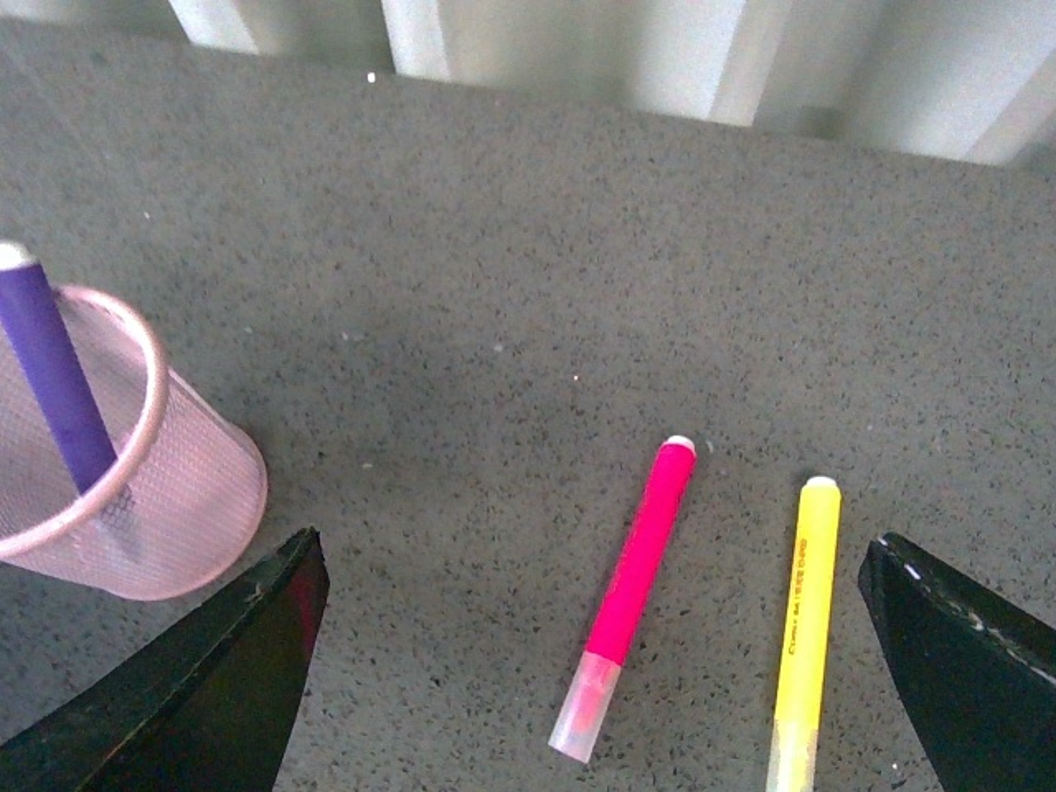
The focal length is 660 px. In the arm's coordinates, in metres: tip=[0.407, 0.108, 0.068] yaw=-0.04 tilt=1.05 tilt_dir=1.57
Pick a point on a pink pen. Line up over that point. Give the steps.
Pink pen: at (578, 726)
Where the gripper would land: (574, 684)
Offset right in the picture ≈ 0.001 m
Offset up in the picture ≈ -0.014 m
Picture right, in the arm's axes = (cos(yaw), sin(yaw)) = (cos(-0.04), sin(-0.04)) = (0.999, -0.040)
Picture up, in the arm's axes = (-sin(yaw), cos(yaw)) = (0.040, 0.999)
Move = offset right × picture right + offset up × picture up = 0.001 × (0.999, -0.040) + (-0.014) × (0.040, 0.999) = (0.000, -0.014) m
Target = tip + move = (0.407, 0.108) + (0.000, -0.014) = (0.407, 0.094) m
Distance to move = √(0.000² + (-0.014)²) = 0.014 m
Lined up already (within 0.02 m)? 0.014 < 0.02, so yes
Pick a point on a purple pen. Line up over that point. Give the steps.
Purple pen: at (42, 345)
Where the gripper would land: (574, 684)
Offset right in the picture ≈ -0.162 m
Offset up in the picture ≈ 0.083 m
Picture right, in the arm's axes = (cos(yaw), sin(yaw)) = (cos(-0.04), sin(-0.04)) = (0.999, -0.040)
Picture up, in the arm's axes = (-sin(yaw), cos(yaw)) = (0.040, 0.999)
Move = offset right × picture right + offset up × picture up = -0.162 × (0.999, -0.040) + 0.083 × (0.040, 0.999) = (-0.159, 0.089) m
Target = tip + move = (0.407, 0.108) + (-0.159, 0.089) = (0.248, 0.197) m
Distance to move = √((-0.159)² + 0.089²) = 0.182 m
Lined up already (within 0.02 m)? 0.182 ≥ 0.02, so no
